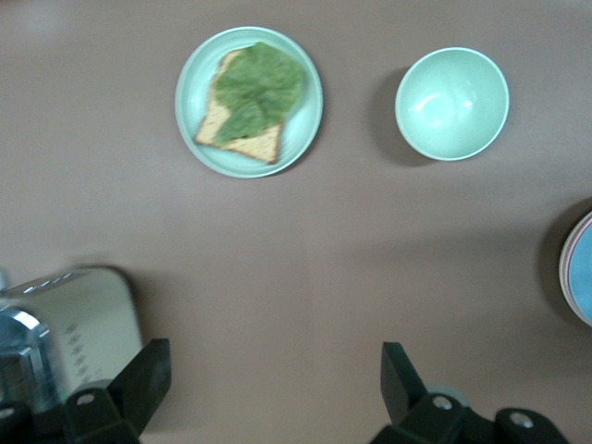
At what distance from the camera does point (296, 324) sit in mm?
543

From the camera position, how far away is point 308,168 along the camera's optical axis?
1.676 feet

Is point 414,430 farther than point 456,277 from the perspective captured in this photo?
No

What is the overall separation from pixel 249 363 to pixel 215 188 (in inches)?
10.79

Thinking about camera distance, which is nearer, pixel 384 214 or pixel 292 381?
pixel 384 214

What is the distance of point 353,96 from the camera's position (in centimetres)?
49.3

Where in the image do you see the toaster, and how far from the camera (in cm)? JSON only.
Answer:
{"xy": [65, 324], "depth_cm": 40.8}

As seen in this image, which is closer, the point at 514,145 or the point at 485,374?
the point at 514,145

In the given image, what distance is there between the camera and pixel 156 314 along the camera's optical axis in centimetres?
55.8

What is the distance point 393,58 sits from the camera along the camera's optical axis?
1.584ft

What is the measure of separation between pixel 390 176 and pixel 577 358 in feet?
1.25

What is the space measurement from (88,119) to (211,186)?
0.21m

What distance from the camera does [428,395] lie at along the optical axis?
0.373 ft

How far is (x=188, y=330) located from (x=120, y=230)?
185mm

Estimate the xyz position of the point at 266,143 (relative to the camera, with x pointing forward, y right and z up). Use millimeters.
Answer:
(486, -43, 111)

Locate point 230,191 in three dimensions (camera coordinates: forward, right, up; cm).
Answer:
(52.4, -9.9, 5.0)

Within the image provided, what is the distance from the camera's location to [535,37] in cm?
46.6

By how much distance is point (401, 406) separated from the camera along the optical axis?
0.12m
